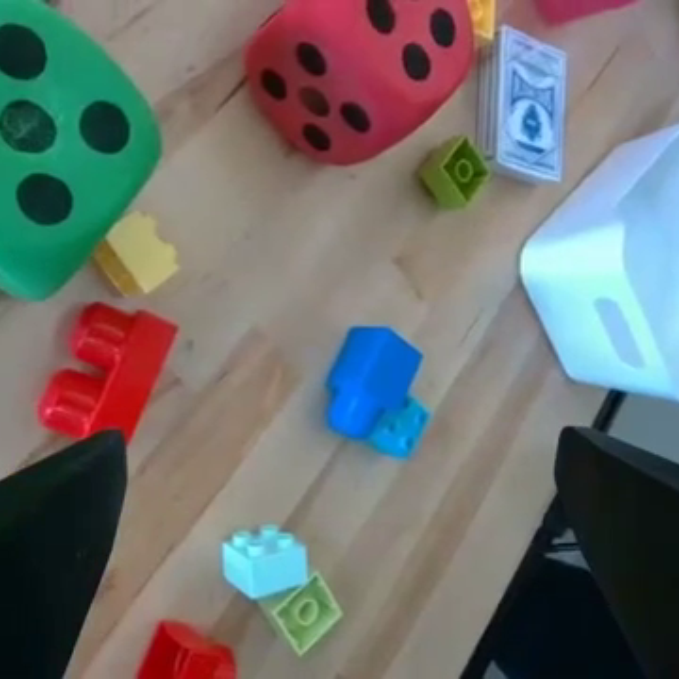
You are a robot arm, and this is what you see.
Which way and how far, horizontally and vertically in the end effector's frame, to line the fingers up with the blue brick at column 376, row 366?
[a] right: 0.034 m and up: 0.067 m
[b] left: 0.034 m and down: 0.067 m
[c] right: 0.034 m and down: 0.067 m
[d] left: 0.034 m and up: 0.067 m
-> [c]
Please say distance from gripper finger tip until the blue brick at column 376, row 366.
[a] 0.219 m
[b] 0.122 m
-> [a]
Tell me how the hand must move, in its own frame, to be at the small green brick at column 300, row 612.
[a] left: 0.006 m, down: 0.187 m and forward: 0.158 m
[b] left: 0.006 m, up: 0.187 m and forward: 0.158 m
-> [a]
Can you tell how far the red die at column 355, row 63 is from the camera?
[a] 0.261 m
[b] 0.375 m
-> [a]
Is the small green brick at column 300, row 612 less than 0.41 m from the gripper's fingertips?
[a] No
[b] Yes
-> [b]
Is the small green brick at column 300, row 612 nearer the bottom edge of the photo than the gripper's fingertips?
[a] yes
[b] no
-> [a]
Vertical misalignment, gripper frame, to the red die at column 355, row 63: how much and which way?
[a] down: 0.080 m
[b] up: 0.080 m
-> [b]
